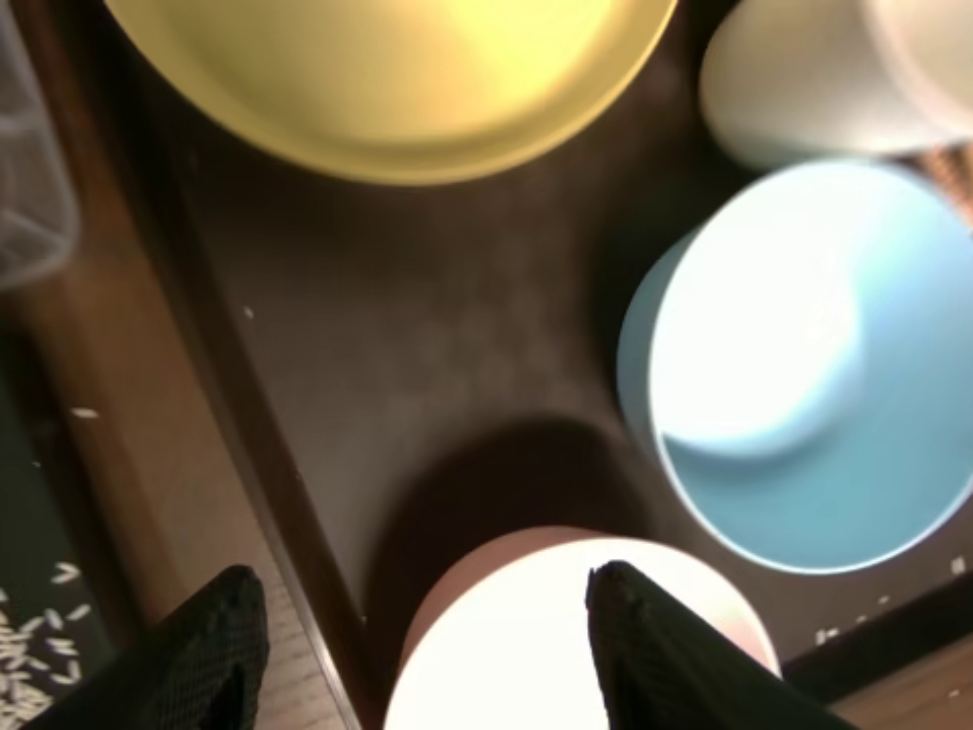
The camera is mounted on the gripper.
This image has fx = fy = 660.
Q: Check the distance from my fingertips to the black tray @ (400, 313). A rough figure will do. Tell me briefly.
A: About 5 in straight-line.
